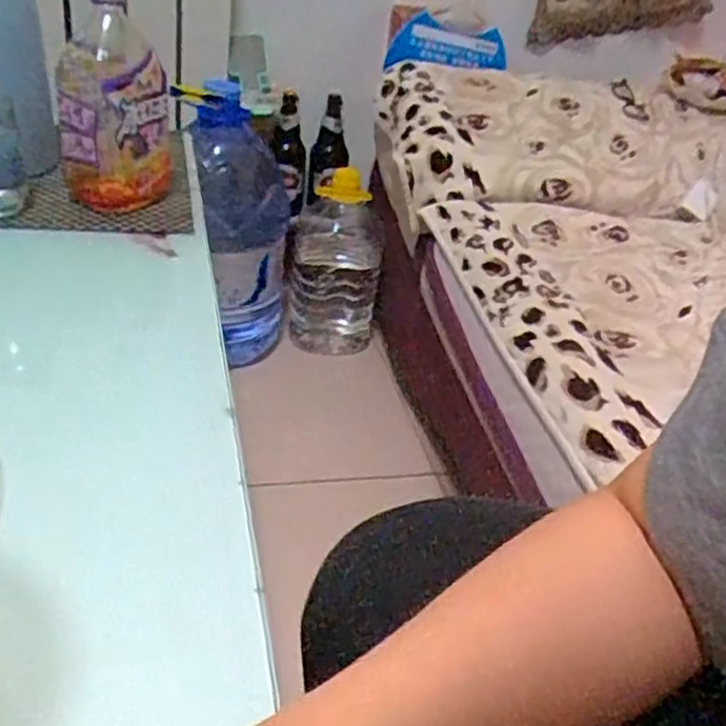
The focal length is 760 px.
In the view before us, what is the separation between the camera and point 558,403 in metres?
0.749

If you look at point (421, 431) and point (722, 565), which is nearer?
point (722, 565)

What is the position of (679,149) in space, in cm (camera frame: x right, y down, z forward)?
(52.1, -35.1, 125.8)

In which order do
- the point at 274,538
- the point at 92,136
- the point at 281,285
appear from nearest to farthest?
the point at 92,136 → the point at 274,538 → the point at 281,285

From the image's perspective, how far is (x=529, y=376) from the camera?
30.81 inches

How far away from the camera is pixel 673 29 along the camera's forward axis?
56.86 inches

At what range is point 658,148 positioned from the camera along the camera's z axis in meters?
1.246

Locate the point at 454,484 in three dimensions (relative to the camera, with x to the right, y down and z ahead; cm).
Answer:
(14.5, 19.4, 121.7)

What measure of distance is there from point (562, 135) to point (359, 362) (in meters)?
0.567

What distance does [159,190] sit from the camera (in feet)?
2.522

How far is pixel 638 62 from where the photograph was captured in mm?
1406

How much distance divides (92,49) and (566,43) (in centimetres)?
103.0

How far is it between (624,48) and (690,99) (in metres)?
0.174

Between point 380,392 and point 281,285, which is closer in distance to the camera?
point 281,285

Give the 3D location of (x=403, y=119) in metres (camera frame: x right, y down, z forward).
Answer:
(0.063, -0.379, 1.182)

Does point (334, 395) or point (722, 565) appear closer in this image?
point (722, 565)

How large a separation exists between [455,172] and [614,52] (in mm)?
548

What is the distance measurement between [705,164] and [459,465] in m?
0.636

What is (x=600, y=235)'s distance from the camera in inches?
42.34

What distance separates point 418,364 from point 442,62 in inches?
20.93

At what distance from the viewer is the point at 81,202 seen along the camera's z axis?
2.452 feet

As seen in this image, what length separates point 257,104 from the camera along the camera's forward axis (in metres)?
1.280

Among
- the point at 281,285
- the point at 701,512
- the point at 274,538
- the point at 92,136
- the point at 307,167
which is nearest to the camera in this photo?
the point at 701,512
